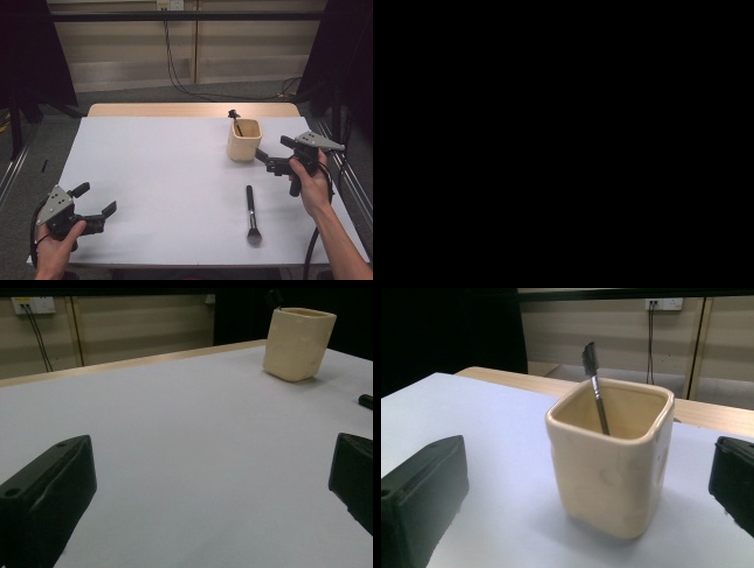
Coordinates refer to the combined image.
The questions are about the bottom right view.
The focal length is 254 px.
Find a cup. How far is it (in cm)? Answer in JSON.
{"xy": [610, 468], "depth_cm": 16.9}
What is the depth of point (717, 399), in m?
1.397
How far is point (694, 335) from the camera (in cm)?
125.3
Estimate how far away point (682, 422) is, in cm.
37.1
